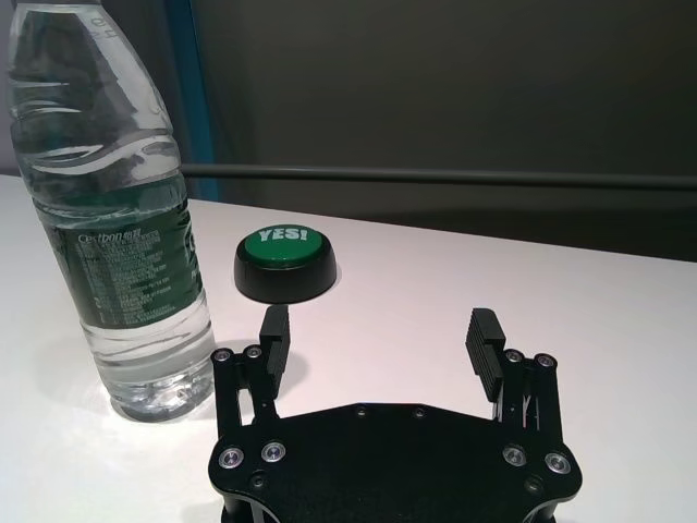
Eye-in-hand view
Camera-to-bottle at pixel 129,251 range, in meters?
0.195
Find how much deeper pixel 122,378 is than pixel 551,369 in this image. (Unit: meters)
0.091
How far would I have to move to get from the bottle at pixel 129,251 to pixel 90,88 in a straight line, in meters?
0.069
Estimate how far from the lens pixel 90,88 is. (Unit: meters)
0.167
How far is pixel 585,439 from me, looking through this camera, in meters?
0.233
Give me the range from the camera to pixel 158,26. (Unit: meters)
0.794
